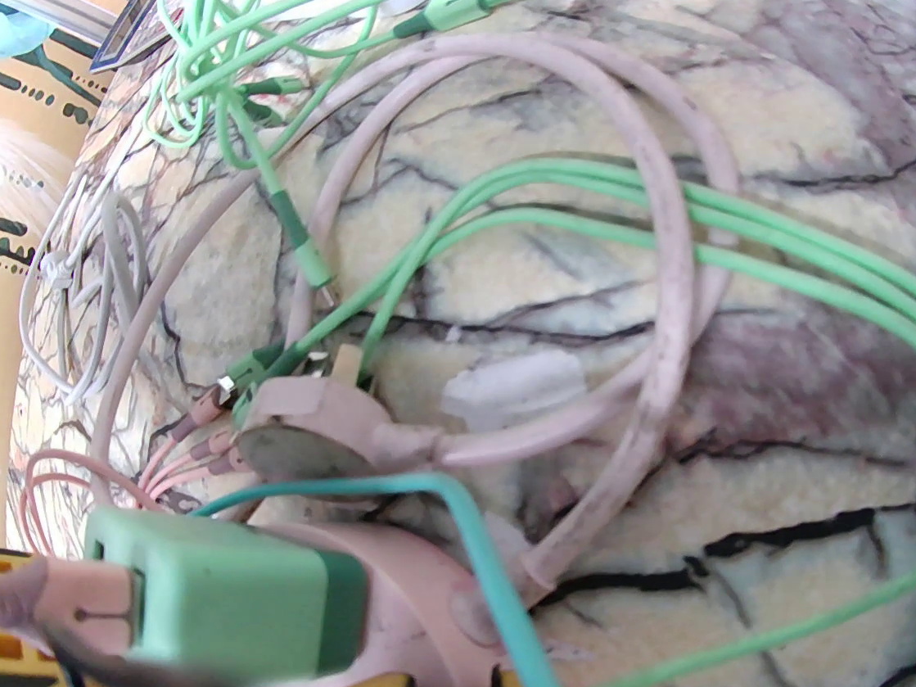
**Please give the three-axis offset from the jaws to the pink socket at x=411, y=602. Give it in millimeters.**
left 11 millimetres; up 0 millimetres; forward 12 millimetres

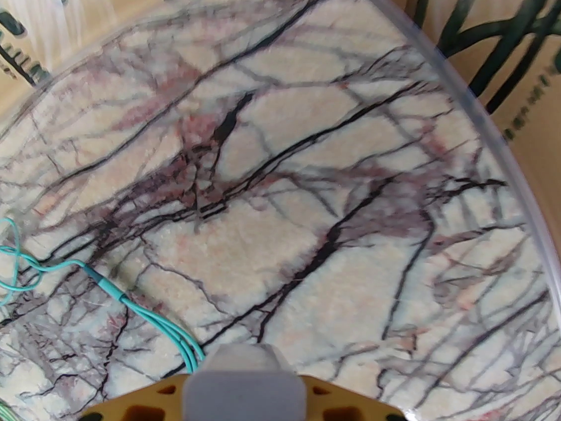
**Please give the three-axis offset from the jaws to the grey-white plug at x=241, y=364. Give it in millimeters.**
left 4 millimetres; up 16 millimetres; back 11 millimetres

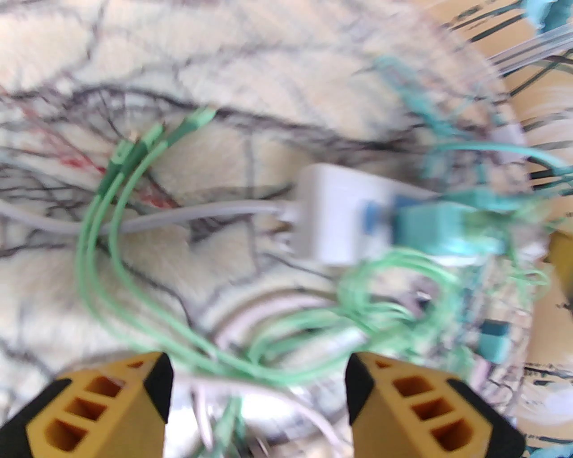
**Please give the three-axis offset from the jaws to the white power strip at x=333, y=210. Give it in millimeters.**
right 45 millimetres; up 20 millimetres; forward 70 millimetres

